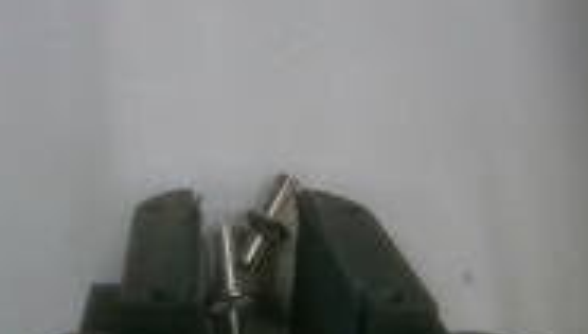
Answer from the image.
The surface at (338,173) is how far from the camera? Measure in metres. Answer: 0.119
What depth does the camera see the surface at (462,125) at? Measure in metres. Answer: 0.124
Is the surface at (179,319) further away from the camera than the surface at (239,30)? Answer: nope
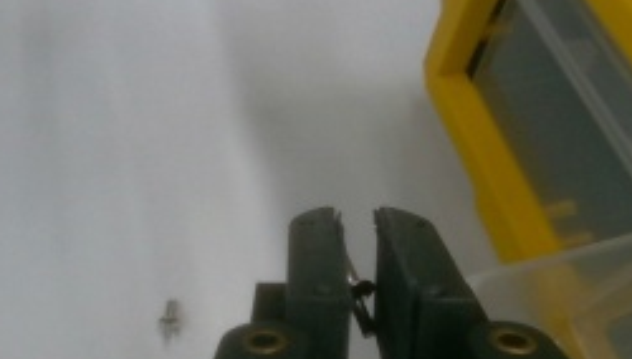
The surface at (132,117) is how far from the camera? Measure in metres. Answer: 0.272
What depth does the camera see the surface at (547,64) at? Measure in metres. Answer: 0.216
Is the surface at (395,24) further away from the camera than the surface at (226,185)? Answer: yep
